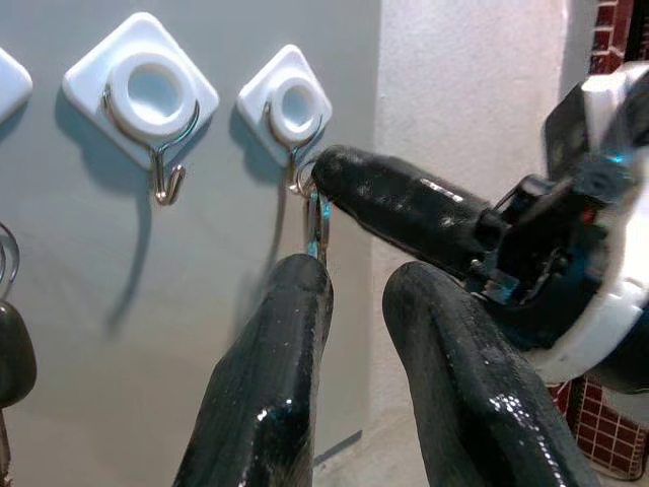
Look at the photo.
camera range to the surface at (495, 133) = 0.330 meters
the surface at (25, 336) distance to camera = 0.117 meters
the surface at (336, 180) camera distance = 0.163 meters
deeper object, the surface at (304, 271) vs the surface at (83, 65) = the surface at (83, 65)
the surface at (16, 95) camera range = 0.122 meters
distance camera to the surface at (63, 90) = 0.132 meters
